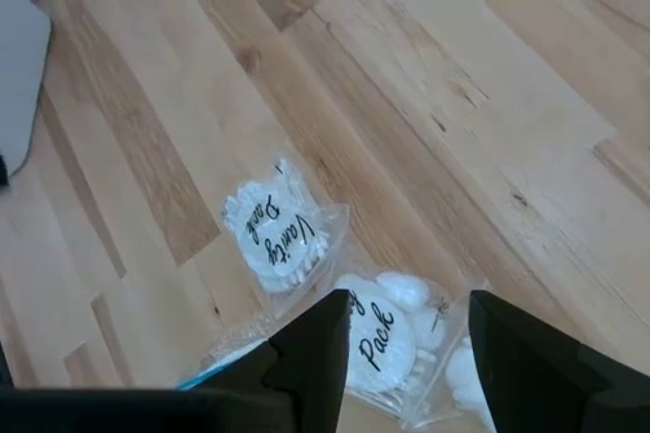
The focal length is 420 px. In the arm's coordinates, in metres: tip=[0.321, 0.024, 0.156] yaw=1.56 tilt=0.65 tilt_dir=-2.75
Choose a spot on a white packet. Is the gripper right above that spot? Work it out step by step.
White packet: at (383, 339)
Spot straight below the gripper: (463, 321)
Offset right in the image ≈ -0.046 m
Offset up in the image ≈ -0.011 m
Image right, in the arm's axes = (cos(yaw), sin(yaw)) = (cos(1.56), sin(1.56)) = (0.011, 1.000)
Image up, in the arm's axes = (-sin(yaw), cos(yaw)) = (-1.000, 0.011)
Move = offset right * image right + offset up * image up = -0.046 * (0.011, 1.000) + (-0.011) * (-1.000, 0.011) = (0.010, -0.046) m
Target = tip + move = (0.321, 0.024) + (0.010, -0.046) = (0.331, -0.022) m
Distance to move = sqrt(0.010^2 + (-0.046)^2) = 0.047 m
Lined up (within 0.02 m)? 0.047 >= 0.02, so no
